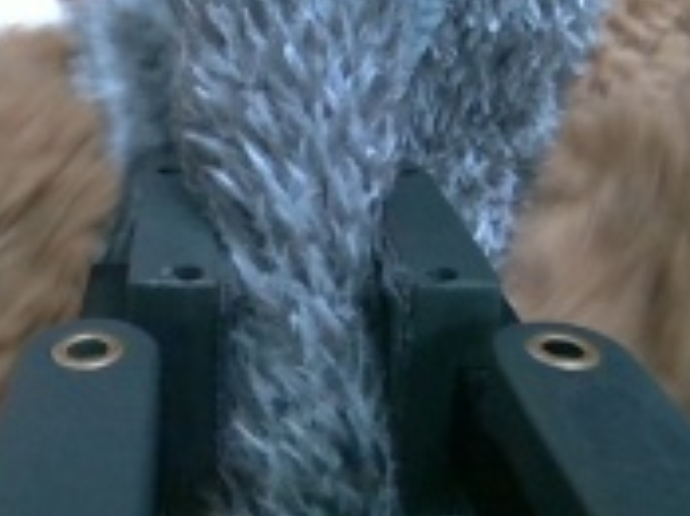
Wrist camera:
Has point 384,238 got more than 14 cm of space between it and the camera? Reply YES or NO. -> NO
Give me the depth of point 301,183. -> about 9.0 cm
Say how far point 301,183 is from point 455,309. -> about 2.0 cm
